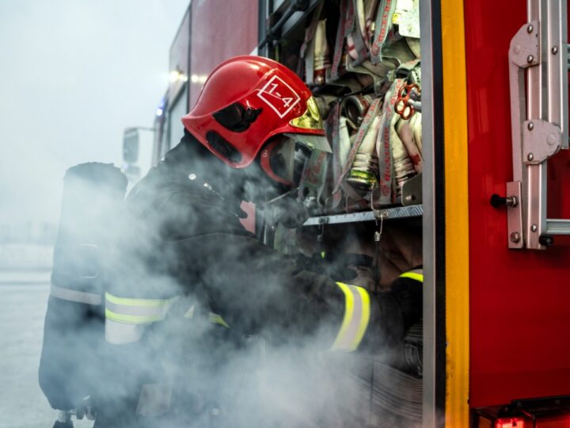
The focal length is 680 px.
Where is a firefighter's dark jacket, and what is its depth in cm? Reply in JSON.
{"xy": [235, 261], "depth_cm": 128.8}
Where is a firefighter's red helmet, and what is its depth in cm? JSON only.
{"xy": [252, 108], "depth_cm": 156.2}
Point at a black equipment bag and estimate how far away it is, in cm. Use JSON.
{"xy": [79, 284], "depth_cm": 148.0}
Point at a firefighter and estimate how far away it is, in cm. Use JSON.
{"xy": [218, 246], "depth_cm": 129.5}
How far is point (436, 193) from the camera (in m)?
1.144
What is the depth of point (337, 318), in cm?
127.7
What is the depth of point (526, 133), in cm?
114.6
